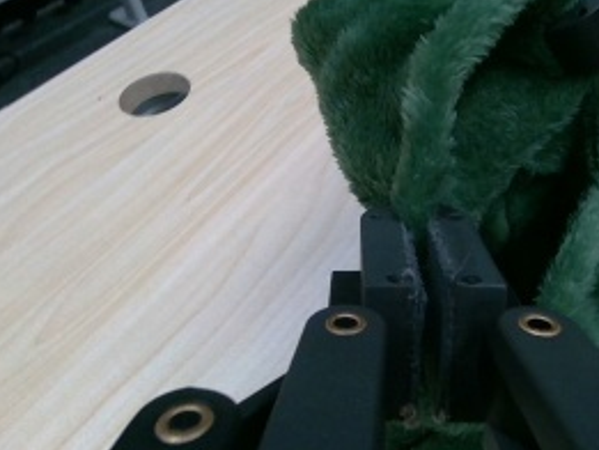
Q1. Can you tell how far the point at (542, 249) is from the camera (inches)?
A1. approximately 6.2 inches

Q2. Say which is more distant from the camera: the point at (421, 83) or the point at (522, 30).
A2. the point at (522, 30)

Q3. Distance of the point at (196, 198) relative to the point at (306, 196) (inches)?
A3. approximately 2.5 inches

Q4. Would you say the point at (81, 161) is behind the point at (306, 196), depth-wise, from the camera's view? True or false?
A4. true

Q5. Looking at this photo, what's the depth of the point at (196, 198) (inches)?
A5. approximately 11.6 inches

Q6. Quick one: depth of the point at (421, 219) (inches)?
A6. approximately 4.2 inches

